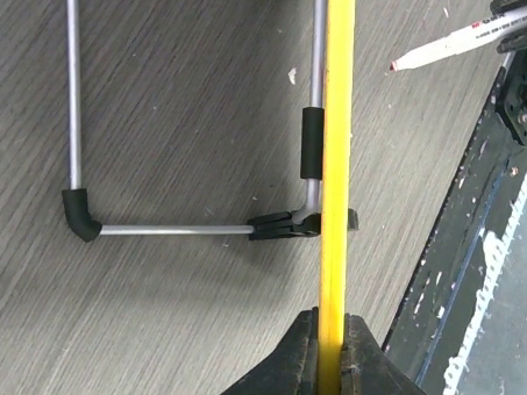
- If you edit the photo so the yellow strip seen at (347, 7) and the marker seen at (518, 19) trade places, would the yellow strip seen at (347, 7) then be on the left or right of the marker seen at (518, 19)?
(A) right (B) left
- A
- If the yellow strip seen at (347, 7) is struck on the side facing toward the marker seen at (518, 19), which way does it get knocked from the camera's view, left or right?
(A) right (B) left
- B
